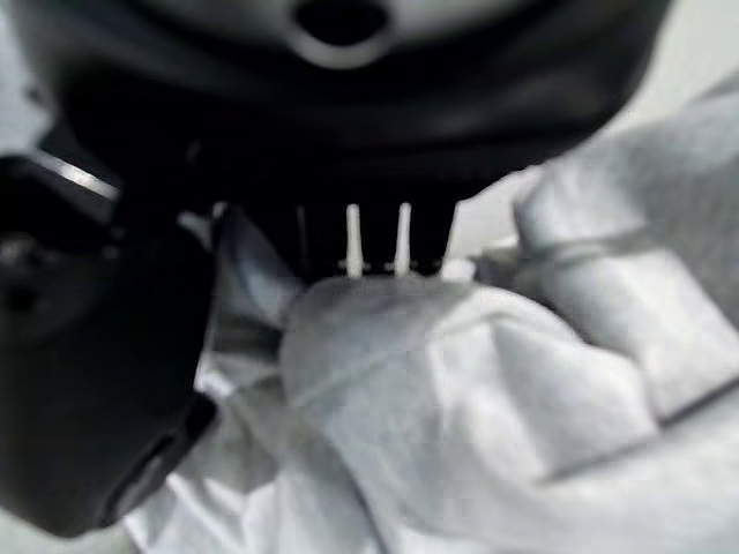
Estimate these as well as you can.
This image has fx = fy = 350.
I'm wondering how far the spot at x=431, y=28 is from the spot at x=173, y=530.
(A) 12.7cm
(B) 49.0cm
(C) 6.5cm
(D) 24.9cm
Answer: A
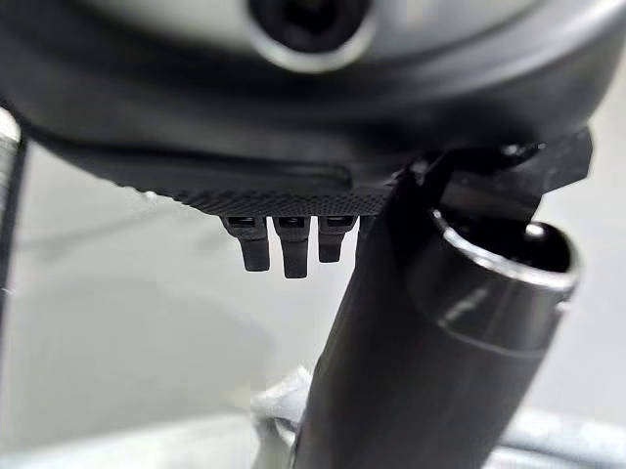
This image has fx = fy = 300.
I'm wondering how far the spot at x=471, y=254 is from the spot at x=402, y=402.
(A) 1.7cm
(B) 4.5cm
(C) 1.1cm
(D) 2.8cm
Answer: B
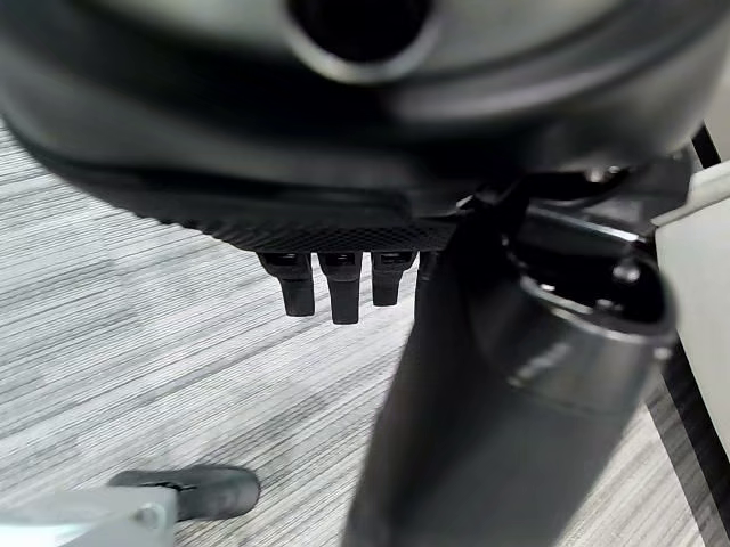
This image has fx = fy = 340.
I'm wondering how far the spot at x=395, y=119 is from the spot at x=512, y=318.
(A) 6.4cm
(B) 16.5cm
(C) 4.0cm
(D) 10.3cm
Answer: C
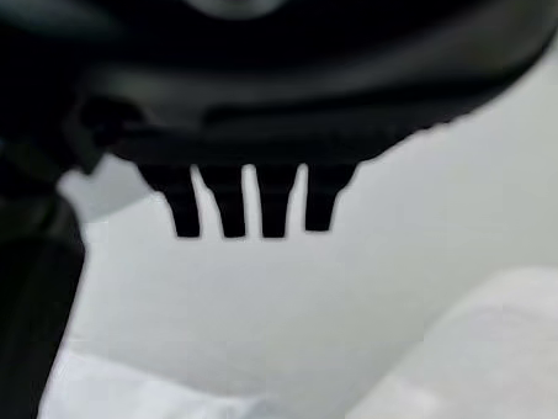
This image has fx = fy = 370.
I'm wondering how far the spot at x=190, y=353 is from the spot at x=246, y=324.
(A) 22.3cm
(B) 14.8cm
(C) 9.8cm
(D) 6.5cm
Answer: D
